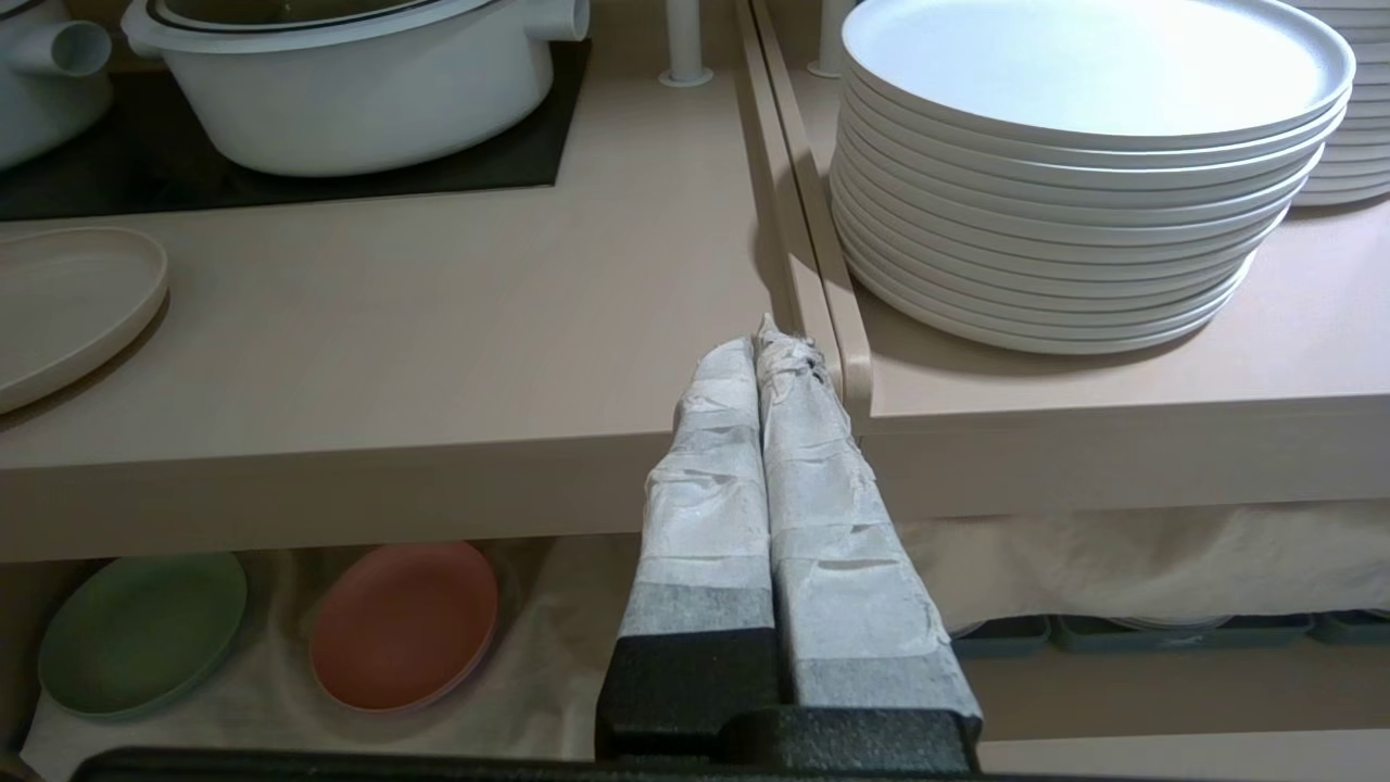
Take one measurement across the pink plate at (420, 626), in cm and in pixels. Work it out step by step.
Real size ≈ 19.4 cm
Edges: (312, 631), (496, 624)
Size in the image = sqrt((496 - 312)^2 + (631 - 624)^2) = 184 px
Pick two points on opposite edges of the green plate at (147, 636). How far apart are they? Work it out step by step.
Real size ≈ 19.1 cm
Edges: (41, 642), (238, 632)
Size in the image = sqrt((238 - 41)^2 + (642 - 632)^2) = 197 px
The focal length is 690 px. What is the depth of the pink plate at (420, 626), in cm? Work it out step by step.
Distance from the camera = focal length * real size / size in the image = 690 * 19.4 / 184 = 72.7 cm
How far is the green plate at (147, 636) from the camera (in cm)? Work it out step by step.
Distance from the camera = focal length * real size / size in the image = 690 * 19.1 / 197 = 66.9 cm
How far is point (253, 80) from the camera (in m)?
0.50
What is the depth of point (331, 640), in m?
0.71
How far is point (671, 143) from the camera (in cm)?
57.7
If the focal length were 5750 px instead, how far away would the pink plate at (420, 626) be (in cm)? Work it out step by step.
Distance from the camera = focal length * real size / size in the image = 5750 * 19.4 / 184 = 606.2 cm
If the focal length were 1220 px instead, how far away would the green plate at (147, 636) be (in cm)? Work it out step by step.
Distance from the camera = focal length * real size / size in the image = 1220 * 19.1 / 197 = 118.3 cm
